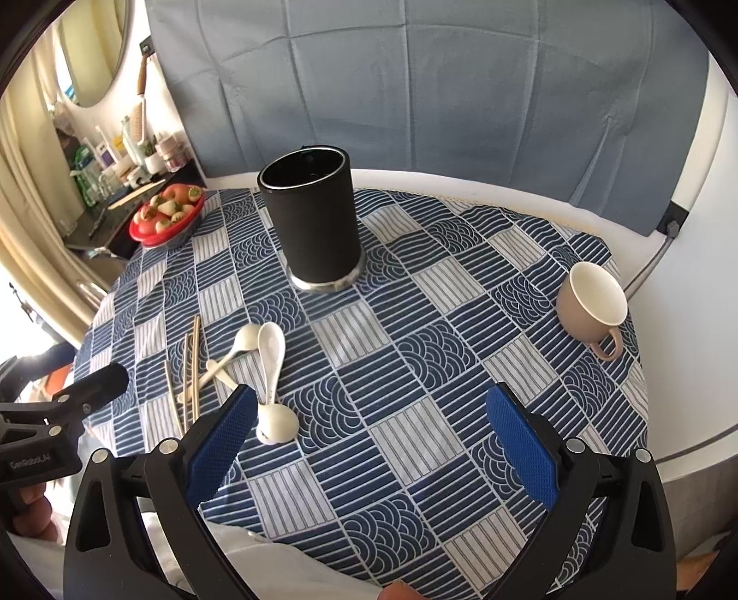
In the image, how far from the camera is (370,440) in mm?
269

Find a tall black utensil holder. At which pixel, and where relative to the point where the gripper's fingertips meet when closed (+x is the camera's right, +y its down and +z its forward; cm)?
[314,222], offset (-5.9, -12.8, 16.4)

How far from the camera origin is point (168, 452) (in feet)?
0.198

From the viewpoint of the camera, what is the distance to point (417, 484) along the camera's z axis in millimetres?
238

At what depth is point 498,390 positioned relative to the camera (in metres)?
0.099

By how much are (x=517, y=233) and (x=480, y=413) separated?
30.1 centimetres

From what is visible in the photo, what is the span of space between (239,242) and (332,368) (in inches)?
11.84

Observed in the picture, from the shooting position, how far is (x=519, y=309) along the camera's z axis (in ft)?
1.113

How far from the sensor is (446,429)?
268 mm

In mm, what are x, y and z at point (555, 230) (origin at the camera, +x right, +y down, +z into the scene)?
(331, -136, 410)

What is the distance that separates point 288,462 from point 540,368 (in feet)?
1.005

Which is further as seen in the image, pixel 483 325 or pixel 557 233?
pixel 557 233

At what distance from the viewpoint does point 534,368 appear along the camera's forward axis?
29.3 cm

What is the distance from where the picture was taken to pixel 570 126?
0.322 metres

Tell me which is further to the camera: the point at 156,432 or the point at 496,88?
the point at 496,88

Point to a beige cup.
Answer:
(592, 307)

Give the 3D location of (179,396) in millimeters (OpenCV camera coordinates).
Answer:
(-249, 118, 303)

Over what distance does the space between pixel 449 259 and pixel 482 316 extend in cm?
10.0

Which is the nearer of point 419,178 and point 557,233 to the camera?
point 557,233
